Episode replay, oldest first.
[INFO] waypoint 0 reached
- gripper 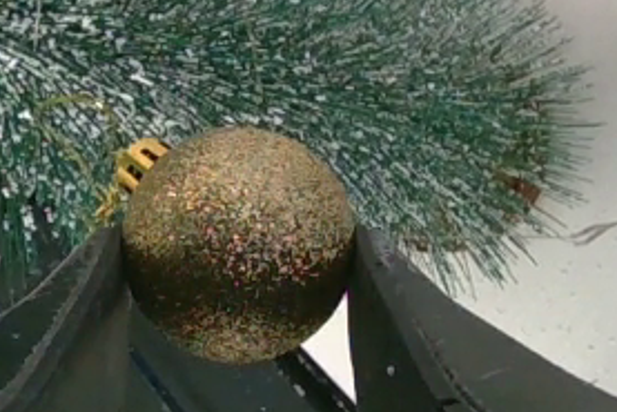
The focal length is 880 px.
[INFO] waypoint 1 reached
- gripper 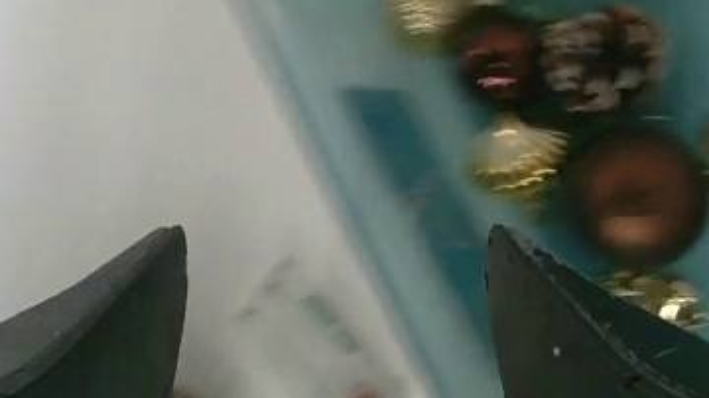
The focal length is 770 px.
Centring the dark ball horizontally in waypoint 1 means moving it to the left.
